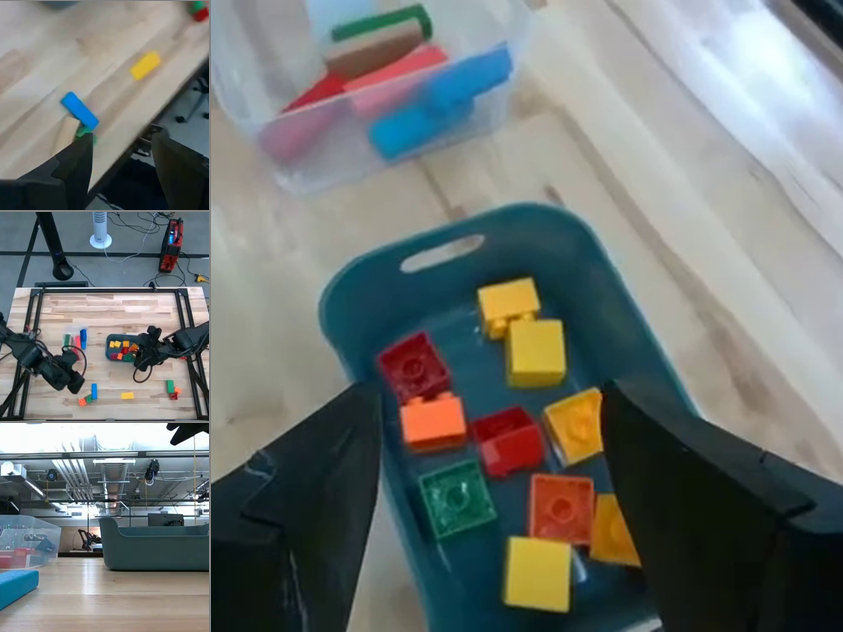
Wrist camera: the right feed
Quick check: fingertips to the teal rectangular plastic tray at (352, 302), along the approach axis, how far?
about 7in
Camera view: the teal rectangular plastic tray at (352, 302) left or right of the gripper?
left
